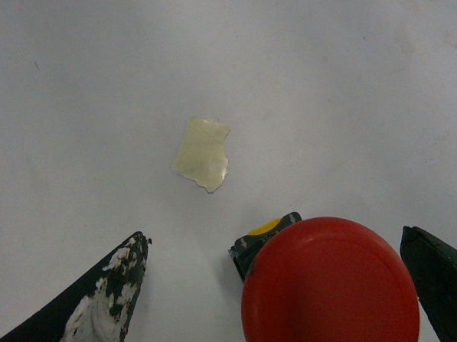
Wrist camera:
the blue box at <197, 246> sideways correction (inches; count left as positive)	not visible
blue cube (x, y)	not in frame
red button visible	1
